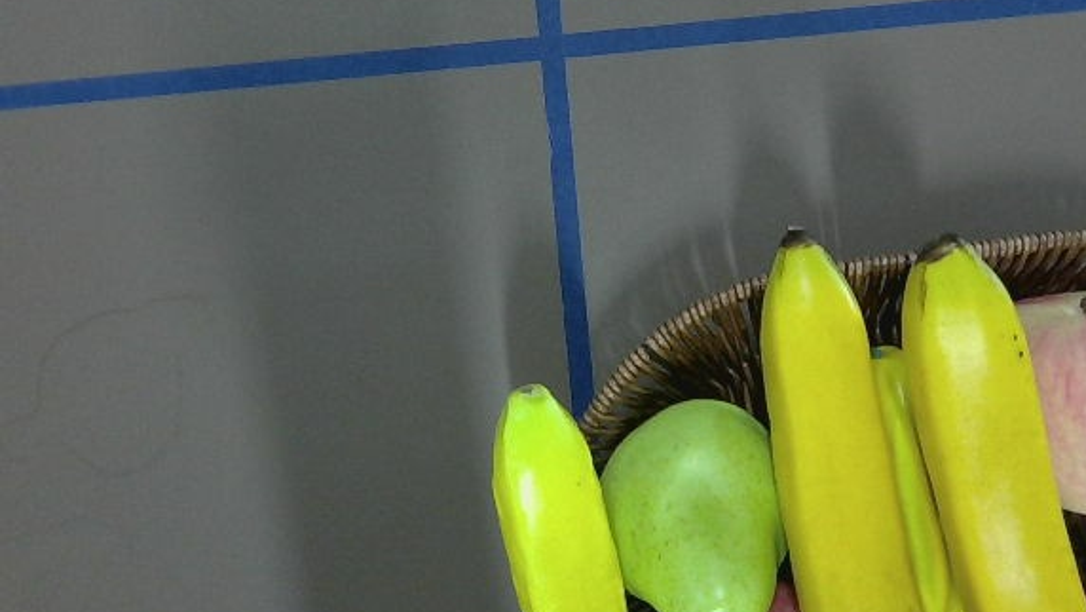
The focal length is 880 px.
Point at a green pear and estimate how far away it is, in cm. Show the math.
Pixel: (693, 508)
Endpoints: (613, 536), (778, 510)
Apparent size = sqrt((778 - 613)^2 + (536 - 510)^2) = 167 px
Real size ≈ 5.7 cm
Depth = focal length * real size / apparent size = 880 * 5.7 / 167 = 30.0 cm
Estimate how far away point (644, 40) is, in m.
0.367
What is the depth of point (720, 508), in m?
0.293
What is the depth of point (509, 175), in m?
0.368
